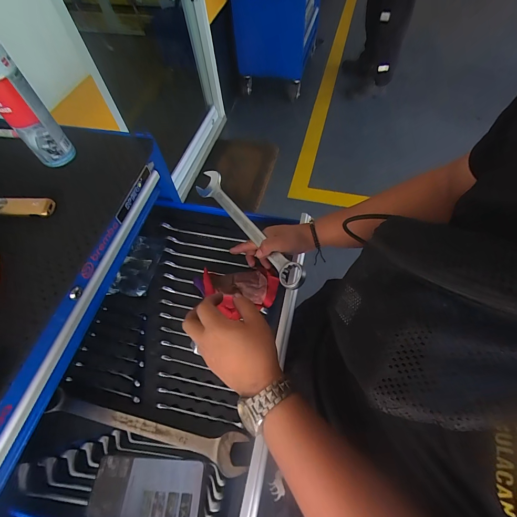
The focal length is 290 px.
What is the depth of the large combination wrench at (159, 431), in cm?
46.5
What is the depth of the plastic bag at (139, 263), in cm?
62.3
